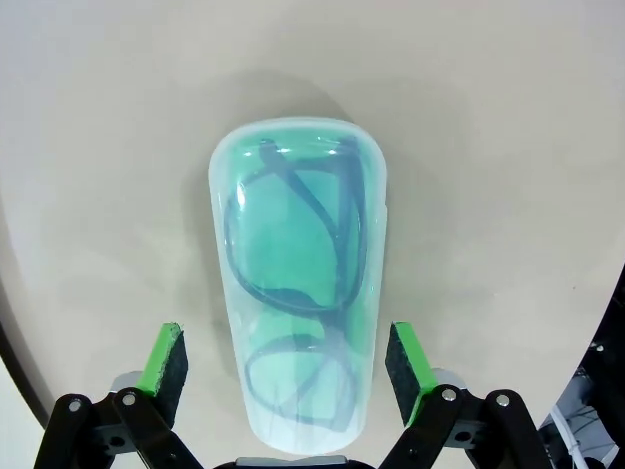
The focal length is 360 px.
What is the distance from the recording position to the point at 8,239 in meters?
0.16

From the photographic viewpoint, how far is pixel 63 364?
195 mm

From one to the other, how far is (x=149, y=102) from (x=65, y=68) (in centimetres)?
4.9

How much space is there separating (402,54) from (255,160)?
0.07 m

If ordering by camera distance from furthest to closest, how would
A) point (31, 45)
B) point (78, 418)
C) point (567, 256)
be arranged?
point (567, 256) → point (31, 45) → point (78, 418)

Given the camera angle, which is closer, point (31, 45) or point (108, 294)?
point (31, 45)

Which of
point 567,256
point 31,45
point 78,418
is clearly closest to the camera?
point 78,418

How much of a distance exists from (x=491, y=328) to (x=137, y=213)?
18.6cm

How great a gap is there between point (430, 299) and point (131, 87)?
16.4cm

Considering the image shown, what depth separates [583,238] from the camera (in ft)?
0.49

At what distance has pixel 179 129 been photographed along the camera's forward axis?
0.14m

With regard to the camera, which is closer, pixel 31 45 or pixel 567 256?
pixel 31 45

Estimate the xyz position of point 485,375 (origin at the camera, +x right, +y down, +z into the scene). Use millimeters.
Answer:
(103, 84, 187)

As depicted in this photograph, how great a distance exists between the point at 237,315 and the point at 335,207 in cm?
6.2

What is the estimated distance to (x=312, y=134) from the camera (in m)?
0.12

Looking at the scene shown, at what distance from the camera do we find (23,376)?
207 millimetres

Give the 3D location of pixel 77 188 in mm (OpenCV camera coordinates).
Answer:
(-111, -22, 145)

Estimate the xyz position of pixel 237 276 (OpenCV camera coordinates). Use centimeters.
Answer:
(-2.9, 1.6, 13.9)

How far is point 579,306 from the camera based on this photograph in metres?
0.17

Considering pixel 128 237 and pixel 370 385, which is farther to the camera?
pixel 370 385

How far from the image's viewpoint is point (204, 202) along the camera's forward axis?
5.82 inches

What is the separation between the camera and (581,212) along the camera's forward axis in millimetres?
145

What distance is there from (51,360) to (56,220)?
0.12 metres
